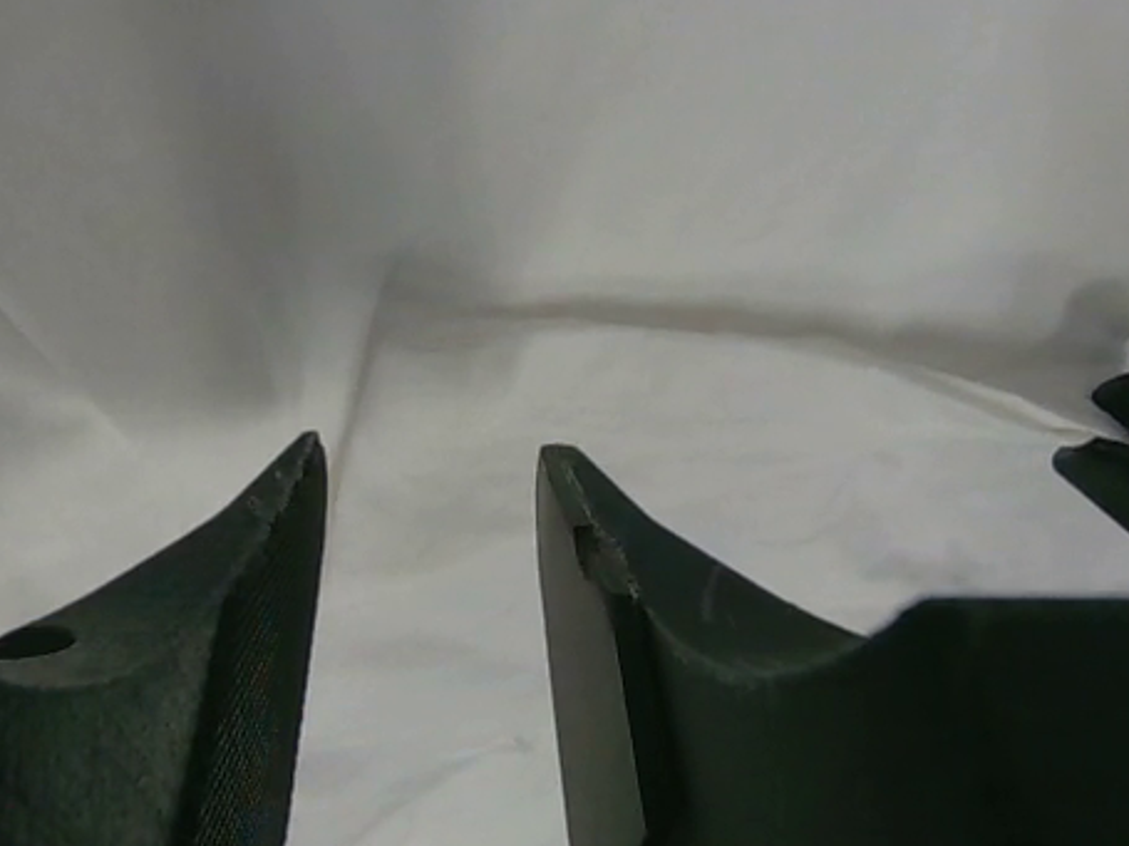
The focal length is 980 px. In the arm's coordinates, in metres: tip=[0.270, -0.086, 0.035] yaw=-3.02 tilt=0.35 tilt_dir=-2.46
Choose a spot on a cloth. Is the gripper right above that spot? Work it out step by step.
Cloth: pixel (735, 115)
Where the gripper would land: (398, 362)
Error right in the picture: about 0.055 m
Error up in the picture: about 0.040 m
Picture right, in the arm's axes = (cos(yaw), sin(yaw)) = (cos(-3.02), sin(-3.02)) = (-0.993, -0.121)
Picture up, in the arm's axes = (-sin(yaw), cos(yaw)) = (0.121, -0.993)
Move = error right * picture right + error up * picture up = 0.055 * (-0.993, -0.121) + 0.040 * (0.121, -0.993) = (-0.050, -0.046) m
Goal = tip + move = (0.270, -0.086) + (-0.050, -0.046) = (0.220, -0.132) m
Distance to move = sqrt((-0.050)^2 + (-0.046)^2) = 0.068 m
Lined up (within 0.02 m)? 0.068 >= 0.02, so no
